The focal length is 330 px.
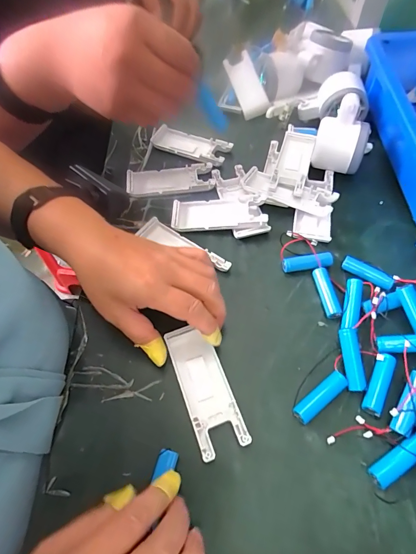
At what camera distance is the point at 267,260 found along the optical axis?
0.35m

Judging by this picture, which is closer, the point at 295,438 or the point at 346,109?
the point at 295,438

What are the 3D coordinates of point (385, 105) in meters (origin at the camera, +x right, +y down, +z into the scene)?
(0.218, -0.211, 0.395)

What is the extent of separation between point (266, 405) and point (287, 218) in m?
0.21

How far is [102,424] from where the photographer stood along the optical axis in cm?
27.7

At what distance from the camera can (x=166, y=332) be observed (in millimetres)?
301

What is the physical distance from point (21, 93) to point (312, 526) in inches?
17.88

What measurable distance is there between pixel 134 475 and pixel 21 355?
0.406 ft

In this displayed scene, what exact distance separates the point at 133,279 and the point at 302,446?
188 millimetres

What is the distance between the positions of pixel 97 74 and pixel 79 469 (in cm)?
33.2

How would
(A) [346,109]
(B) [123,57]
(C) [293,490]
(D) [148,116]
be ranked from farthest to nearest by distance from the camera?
(A) [346,109], (D) [148,116], (B) [123,57], (C) [293,490]

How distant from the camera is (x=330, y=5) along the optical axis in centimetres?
62.6

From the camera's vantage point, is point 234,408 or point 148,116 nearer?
point 234,408

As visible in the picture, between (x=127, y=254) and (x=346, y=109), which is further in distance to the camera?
(x=346, y=109)

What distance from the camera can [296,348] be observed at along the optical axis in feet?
0.99

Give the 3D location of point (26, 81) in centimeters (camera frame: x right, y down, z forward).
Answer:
(-17.9, -19.4, 31.9)

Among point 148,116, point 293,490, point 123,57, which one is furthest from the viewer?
point 148,116

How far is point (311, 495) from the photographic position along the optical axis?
9.79 inches

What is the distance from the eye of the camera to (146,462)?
0.26 meters

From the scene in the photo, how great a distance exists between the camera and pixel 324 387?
275 mm

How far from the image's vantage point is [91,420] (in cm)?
27.9

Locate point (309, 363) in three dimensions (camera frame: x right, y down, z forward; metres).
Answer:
(0.090, 0.076, 0.296)

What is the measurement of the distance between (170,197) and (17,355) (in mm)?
235
